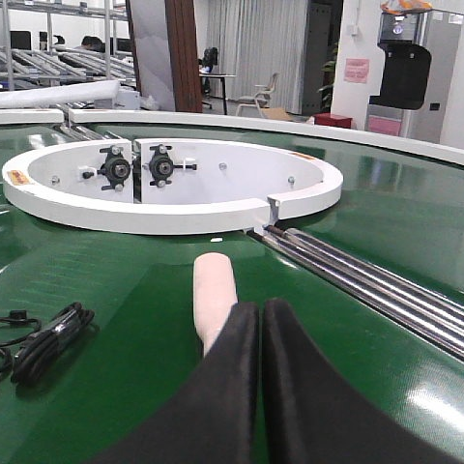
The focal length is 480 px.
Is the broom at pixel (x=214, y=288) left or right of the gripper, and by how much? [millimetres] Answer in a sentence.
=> It comes to 36 mm to the left.
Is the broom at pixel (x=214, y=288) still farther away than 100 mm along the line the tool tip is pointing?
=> Yep
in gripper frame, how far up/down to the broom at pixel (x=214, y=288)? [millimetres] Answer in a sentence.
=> It's 141 mm down.
